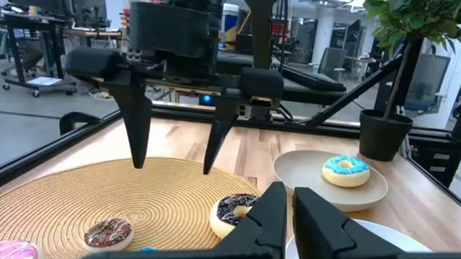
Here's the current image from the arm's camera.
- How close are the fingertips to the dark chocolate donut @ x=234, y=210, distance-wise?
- The gap is 248 millimeters.
